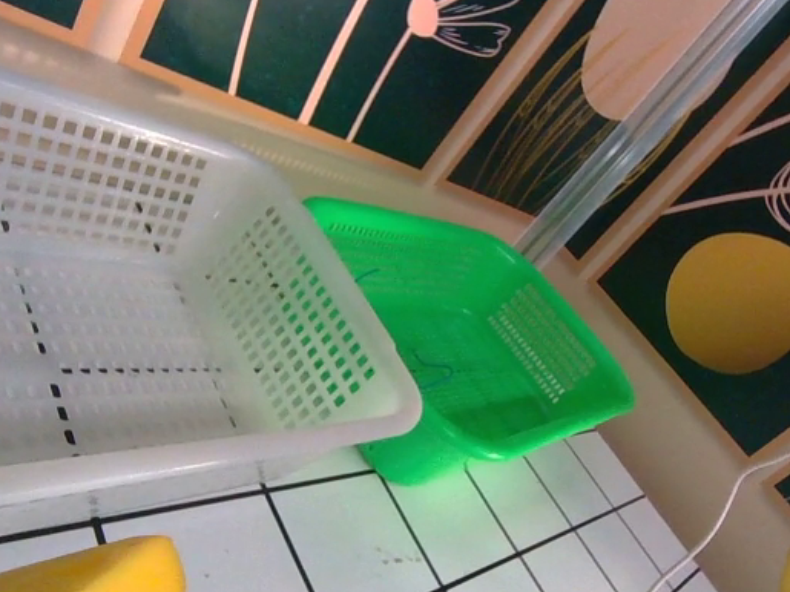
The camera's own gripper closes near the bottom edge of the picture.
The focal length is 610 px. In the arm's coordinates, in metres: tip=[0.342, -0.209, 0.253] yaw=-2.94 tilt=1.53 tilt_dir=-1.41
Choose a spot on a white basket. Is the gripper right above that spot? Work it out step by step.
White basket: pixel (183, 333)
Where the gripper would land: below the image
Offset right in the image ≈ -0.085 m
Offset up in the image ≈ 0.309 m
Image right, in the arm's axes = (cos(yaw), sin(yaw)) = (cos(-2.94), sin(-2.94)) = (-0.980, -0.200)
Image up, in the arm's axes = (-sin(yaw), cos(yaw)) = (0.200, -0.980)
Move = offset right × image right + offset up × image up = -0.085 × (-0.980, -0.200) + 0.309 × (0.200, -0.980) = (0.145, -0.286) m
Goal = tip + move = (0.342, -0.209) + (0.145, -0.286) = (0.487, -0.495) m
Length of the move = √(0.145² + (-0.286)²) = 0.321 m
Lined up (within 0.02 m)? 0.321 ≥ 0.02, so no
